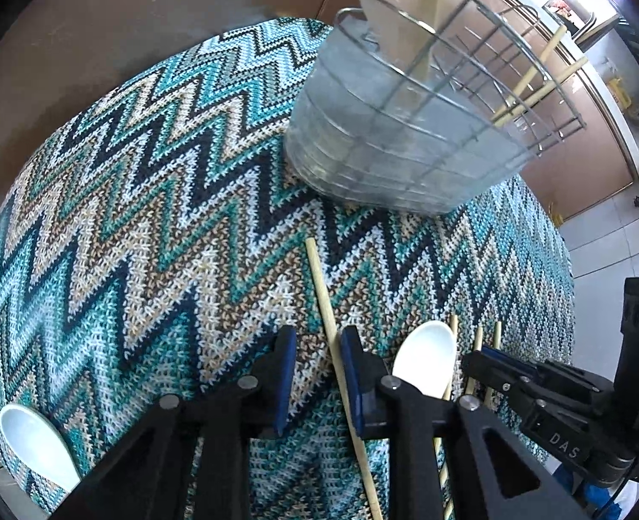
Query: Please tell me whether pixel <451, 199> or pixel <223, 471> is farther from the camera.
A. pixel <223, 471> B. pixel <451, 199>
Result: B
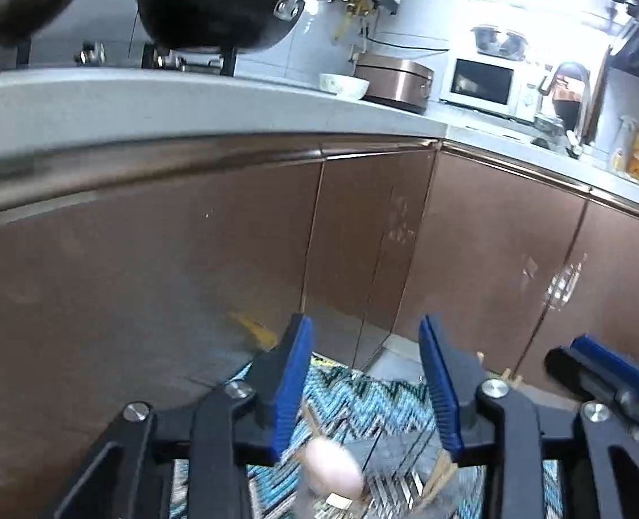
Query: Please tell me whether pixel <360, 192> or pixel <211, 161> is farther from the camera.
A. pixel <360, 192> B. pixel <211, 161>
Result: A
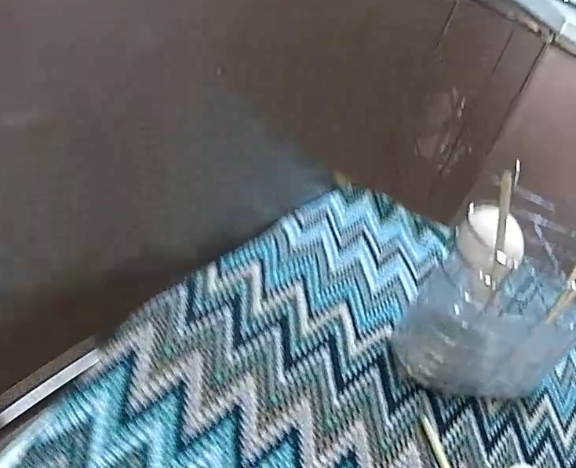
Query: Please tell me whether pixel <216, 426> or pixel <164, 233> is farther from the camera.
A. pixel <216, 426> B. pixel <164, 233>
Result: B
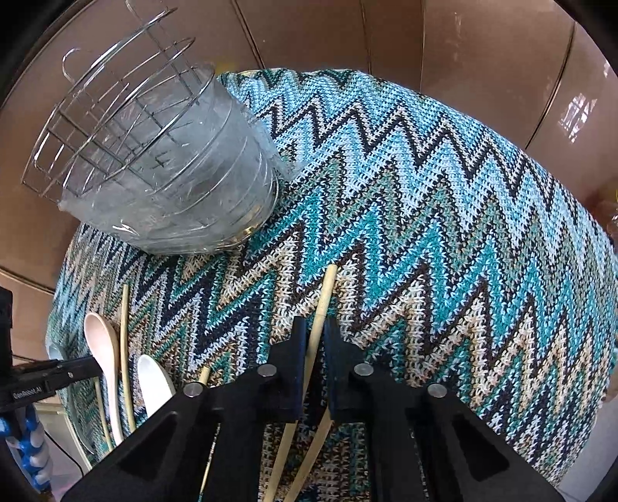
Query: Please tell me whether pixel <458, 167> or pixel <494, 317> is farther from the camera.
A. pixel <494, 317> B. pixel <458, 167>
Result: B
